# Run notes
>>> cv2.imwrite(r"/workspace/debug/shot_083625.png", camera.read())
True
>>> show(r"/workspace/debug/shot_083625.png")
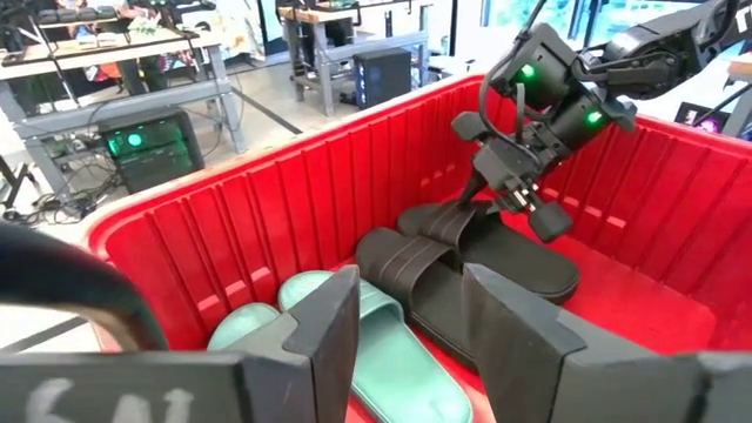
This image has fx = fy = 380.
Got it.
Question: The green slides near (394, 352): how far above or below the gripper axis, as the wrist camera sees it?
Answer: down by 220 mm

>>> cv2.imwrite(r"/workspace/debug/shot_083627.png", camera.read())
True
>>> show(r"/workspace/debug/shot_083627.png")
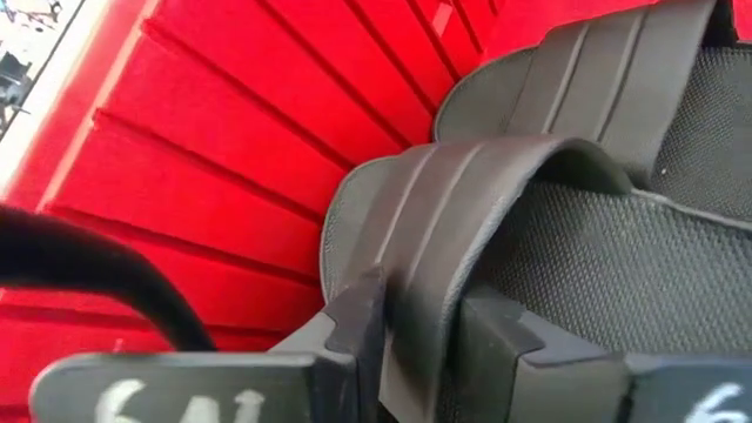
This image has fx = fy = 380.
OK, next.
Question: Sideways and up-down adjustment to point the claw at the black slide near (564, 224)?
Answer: right by 54 mm / up by 8 mm

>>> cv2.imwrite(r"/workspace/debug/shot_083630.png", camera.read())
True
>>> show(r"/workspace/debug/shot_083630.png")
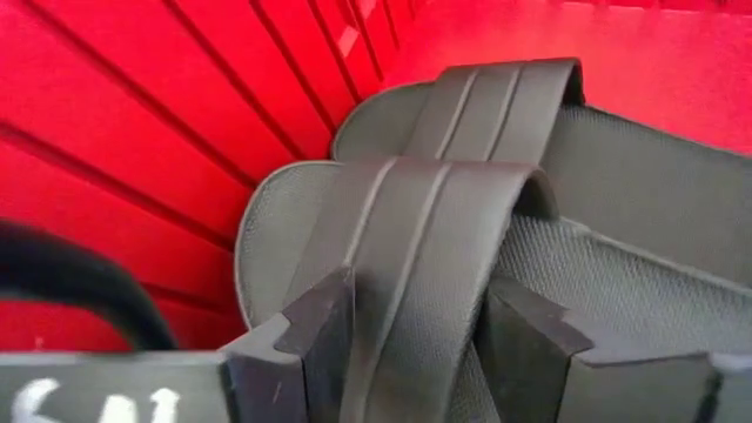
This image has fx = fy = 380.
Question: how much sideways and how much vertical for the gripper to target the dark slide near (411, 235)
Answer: left by 1 mm / up by 15 mm

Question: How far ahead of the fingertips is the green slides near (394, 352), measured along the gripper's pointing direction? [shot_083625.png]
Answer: 235 mm

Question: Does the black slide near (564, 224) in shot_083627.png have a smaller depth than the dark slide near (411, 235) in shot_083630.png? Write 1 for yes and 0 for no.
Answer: 0

